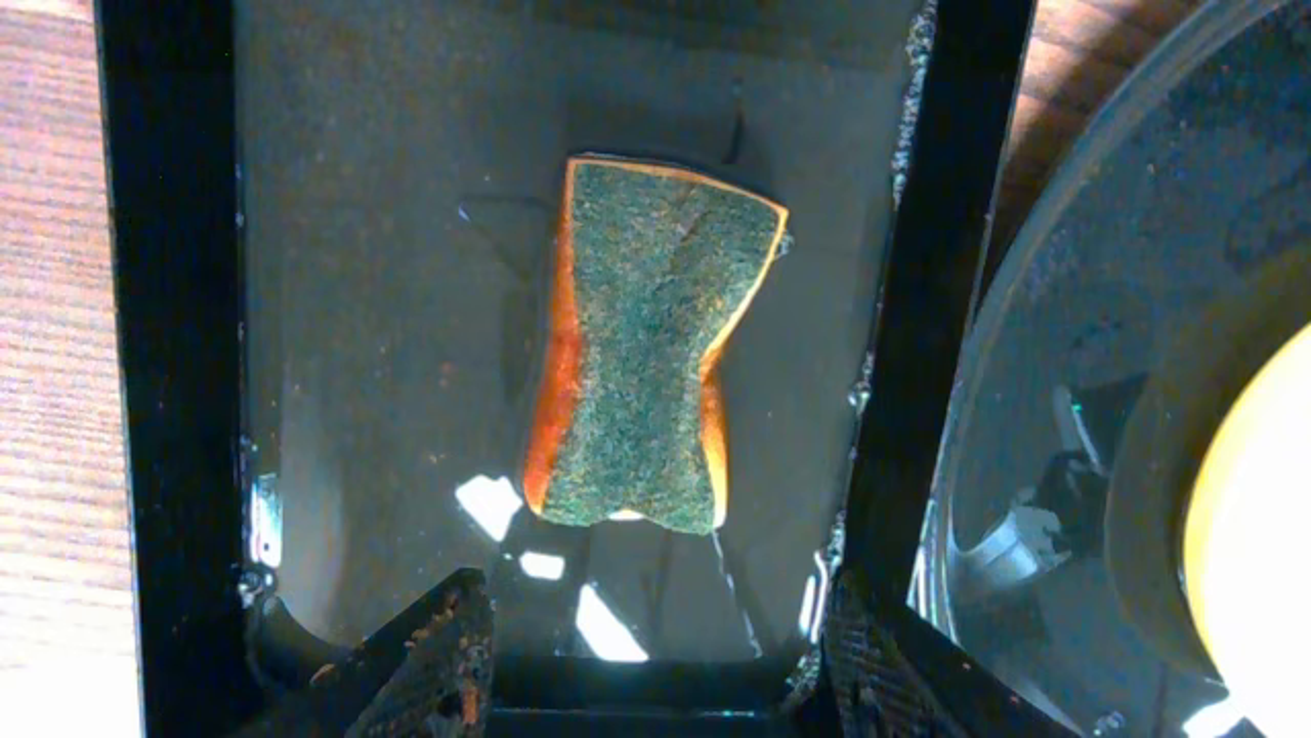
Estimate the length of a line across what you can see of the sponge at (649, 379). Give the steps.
True span ≈ 8.6 cm
Opposite edges: (630, 514), (680, 169)
Span in pixels = √((680 - 630)² + (514 - 169)²) = 349 px
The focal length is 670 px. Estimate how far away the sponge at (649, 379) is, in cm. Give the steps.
Distance from the camera = focal length × true span / span in pixels = 670 × 8.6 / 349 = 16.5 cm
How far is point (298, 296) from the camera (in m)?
0.18
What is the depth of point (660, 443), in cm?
16.6
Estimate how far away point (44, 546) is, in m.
0.19
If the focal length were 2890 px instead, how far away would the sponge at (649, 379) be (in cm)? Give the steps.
Distance from the camera = focal length × true span / span in pixels = 2890 × 8.6 / 349 = 71.2 cm
